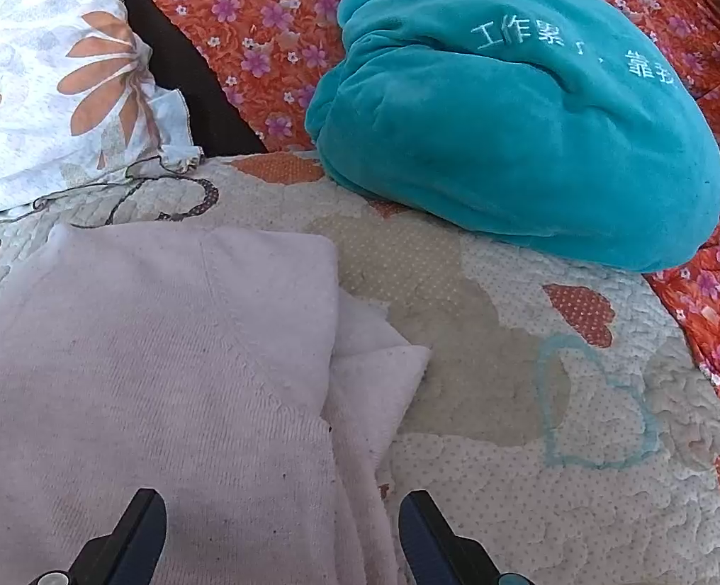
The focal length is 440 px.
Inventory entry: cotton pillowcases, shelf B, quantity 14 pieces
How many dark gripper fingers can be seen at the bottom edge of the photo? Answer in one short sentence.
There are two gripper fingers.
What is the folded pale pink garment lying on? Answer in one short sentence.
It is lying on a quilted, patterned bed cover.
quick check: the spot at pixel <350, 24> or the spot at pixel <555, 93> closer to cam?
spot at pixel <555, 93>
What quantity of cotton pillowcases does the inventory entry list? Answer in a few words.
14 pieces
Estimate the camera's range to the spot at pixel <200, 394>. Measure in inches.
5.6
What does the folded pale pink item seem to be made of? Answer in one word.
Fabric
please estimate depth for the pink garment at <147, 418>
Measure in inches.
5.1
